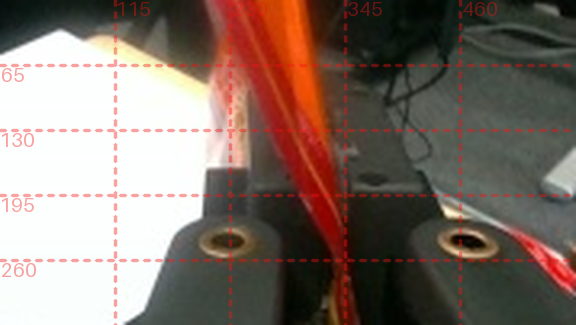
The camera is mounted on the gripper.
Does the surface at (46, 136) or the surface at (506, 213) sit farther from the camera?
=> That would be the surface at (506, 213).
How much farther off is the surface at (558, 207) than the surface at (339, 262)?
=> Estimated 1.48 m.
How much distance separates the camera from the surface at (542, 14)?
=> Looks like 2.25 m.
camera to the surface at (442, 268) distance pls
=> 0.07 m or so.
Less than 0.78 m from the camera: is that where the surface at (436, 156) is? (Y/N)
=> N
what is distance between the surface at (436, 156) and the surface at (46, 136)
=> approx 1.20 m
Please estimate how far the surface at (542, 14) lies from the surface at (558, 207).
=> About 0.92 m apart.
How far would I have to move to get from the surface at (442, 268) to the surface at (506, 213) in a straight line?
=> I get 1.53 m.
